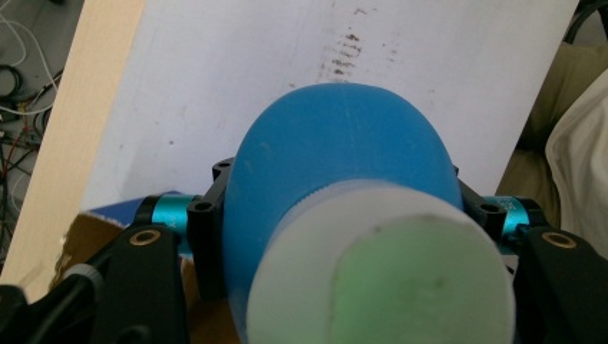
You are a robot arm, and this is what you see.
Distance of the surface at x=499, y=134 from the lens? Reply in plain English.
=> 38.6cm, roughly.
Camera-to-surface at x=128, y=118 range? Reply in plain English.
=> Depth: 41.1cm.
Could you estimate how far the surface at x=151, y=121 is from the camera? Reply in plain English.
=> Roughly 40.9cm from the viewpoint.
